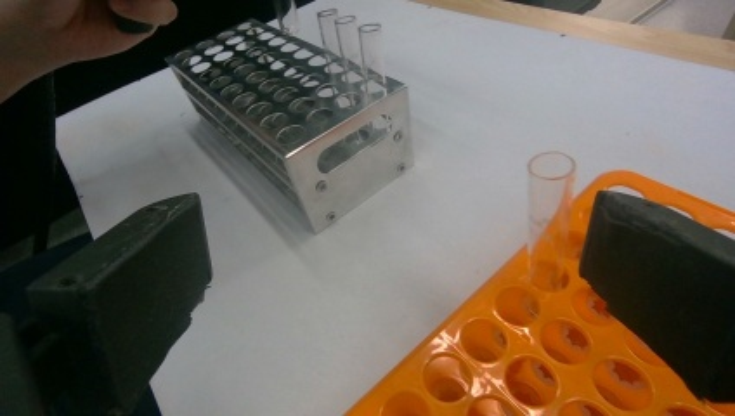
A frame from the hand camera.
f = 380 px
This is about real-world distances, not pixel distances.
how far is it the point at [311, 326] to the point at [104, 163]
Round it.
Looks like 0.31 metres.
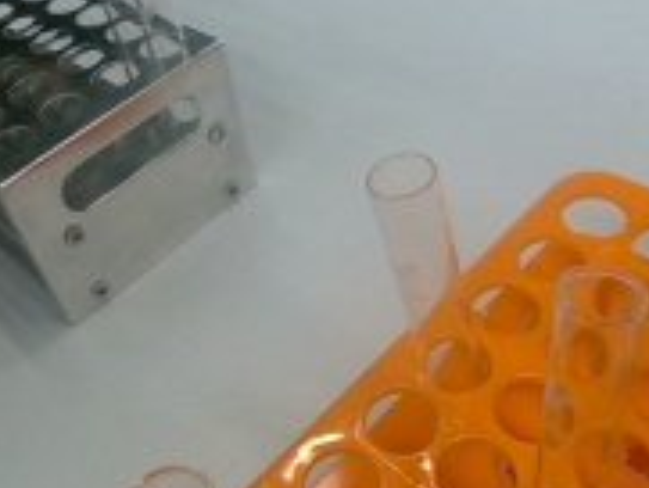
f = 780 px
how far is it the point at [91, 349] to the point at [589, 163]
Round it.
Looks like 0.21 metres.
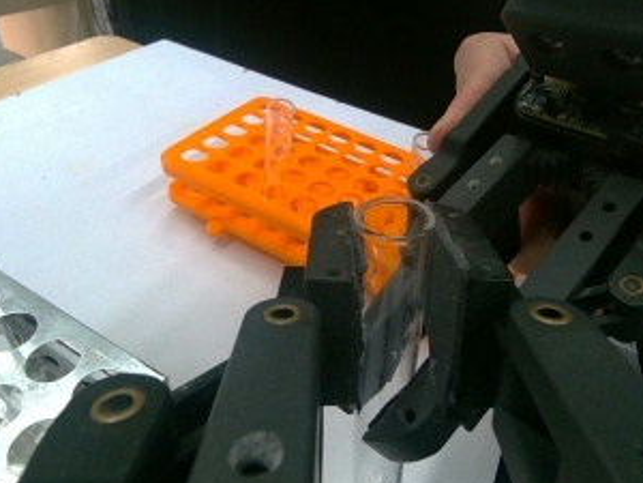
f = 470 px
how far is it the point at [13, 441] to the point at [215, 99]
Round it.
Looks like 0.39 metres.
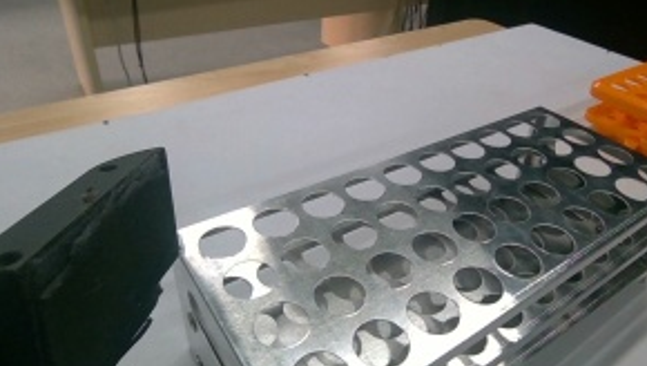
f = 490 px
how far is it the point at [92, 248] to the point at [302, 152]
Round it.
Looks like 0.33 metres.
